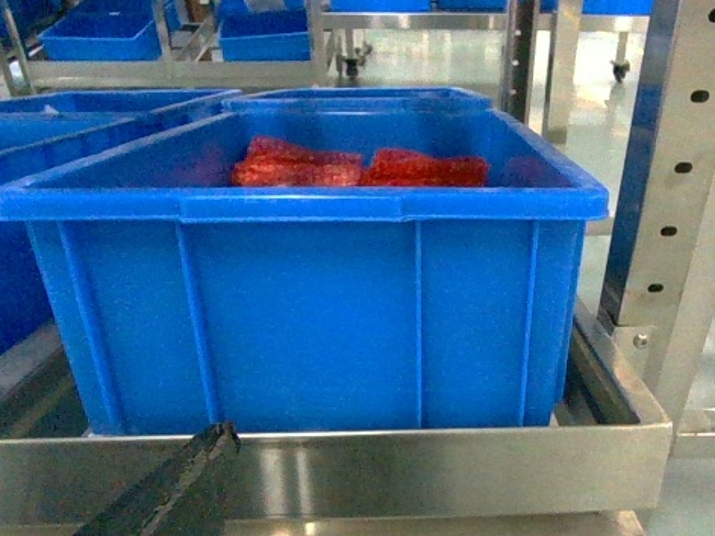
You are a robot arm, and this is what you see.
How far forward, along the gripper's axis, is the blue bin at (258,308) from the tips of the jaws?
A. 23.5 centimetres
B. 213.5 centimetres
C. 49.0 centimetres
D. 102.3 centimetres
A. 23.5 centimetres
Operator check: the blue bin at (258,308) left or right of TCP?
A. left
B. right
A. left
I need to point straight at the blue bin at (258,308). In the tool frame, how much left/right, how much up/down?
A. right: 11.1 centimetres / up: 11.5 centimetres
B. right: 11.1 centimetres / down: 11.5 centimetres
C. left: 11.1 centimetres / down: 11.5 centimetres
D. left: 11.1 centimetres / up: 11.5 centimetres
C. left: 11.1 centimetres / down: 11.5 centimetres
